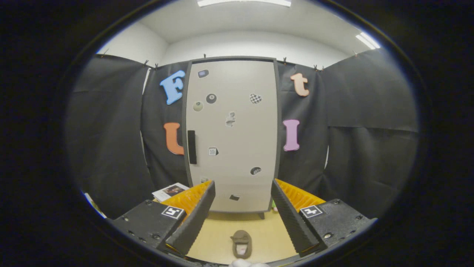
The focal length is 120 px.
Quick one: depth of the dark vertical handle near column 191, row 147?
A: 0.620 m
B: 1.267 m
A
What is the true 3D distance from pixel column 249, row 178 to the tall pale shoe cabinet near column 231, row 135?
A: 3.099 m
B: 0.646 m
C: 0.295 m
D: 1.415 m
C
Calculate the distance from the dark vertical handle near column 191, row 147 to pixel column 195, row 162.
A: 0.054 m
B: 0.104 m
B
Taking depth into account, what's the distance between pixel column 212, row 177 and pixel column 320, row 121?
A: 1.494 m
B: 11.263 m
C: 2.929 m
D: 5.743 m
A
Find the distance between the tall pale shoe cabinet near column 231, row 135 and the camera.
A: 1.188 m
B: 0.169 m
C: 0.620 m
D: 0.324 m
C
Find the distance between pixel column 212, row 177 and the camera.
A: 0.652 m
B: 1.759 m
C: 1.071 m
A
Pixel column 315, row 126 closer than pixel column 195, row 162?
A: No
B: Yes
A
